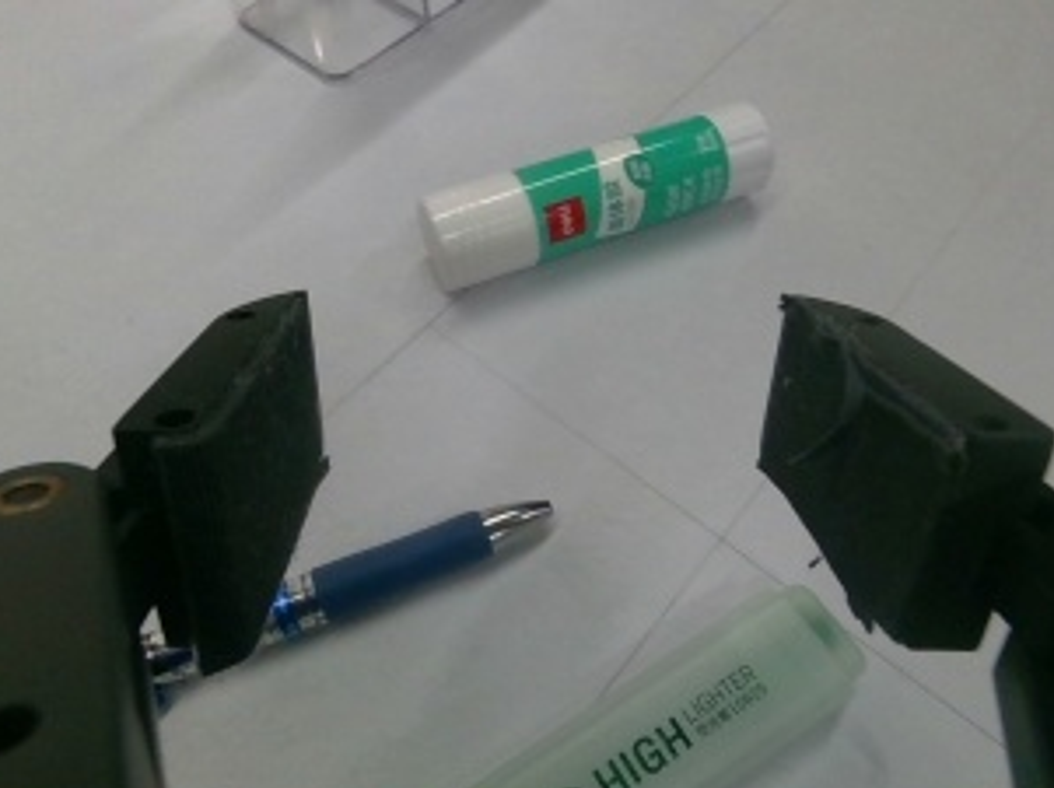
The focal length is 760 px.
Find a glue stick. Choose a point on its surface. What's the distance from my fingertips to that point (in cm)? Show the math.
Where the fingertips would meet: at (527, 387), depth ≈ 10.8 cm
Glue stick: at (523, 218), depth ≈ 19.4 cm
Forward = object depth − fingertip depth = 19.4 − 10.8 = 8.6 cm
Right of the fingertips ≈ 0.3 cm
Down from the fingertips ≈ -4.7 cm
Distance = √(forward² + right² + down²) = √(8.6² + 0.3² + (-4.7)²) = 9.8 cm
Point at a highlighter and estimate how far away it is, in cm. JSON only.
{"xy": [649, 754], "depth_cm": 13.9}
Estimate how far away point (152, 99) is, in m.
0.25
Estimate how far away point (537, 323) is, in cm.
20.3
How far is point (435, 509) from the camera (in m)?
0.18
